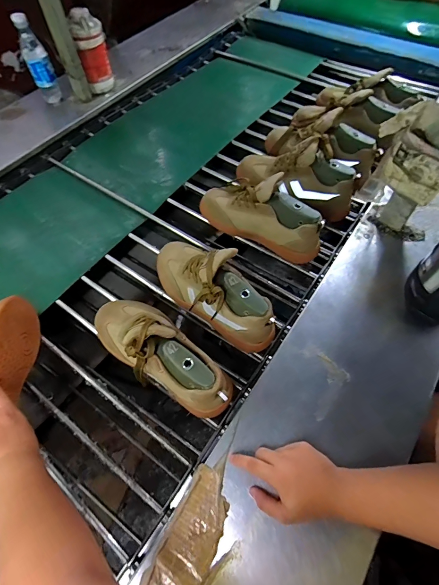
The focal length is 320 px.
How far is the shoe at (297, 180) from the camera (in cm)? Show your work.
Edges: (241, 160), (349, 211)
True size parallel to the image plane ≈ 27.3 cm
Size in the image = √((349 - 241)² + (211 - 160)²) = 119 px
Depth = focal length · true size / size in the image = 320 · 27.3 / 119 = 73.4 cm
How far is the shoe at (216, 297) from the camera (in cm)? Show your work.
Edges: (161, 248), (275, 333)
True size parallel to the image plane ≈ 25.7 cm
Size in the image = √((275 - 161)² + (333 - 248)²) = 142 px
Depth = focal length · true size / size in the image = 320 · 25.7 / 142 = 57.9 cm
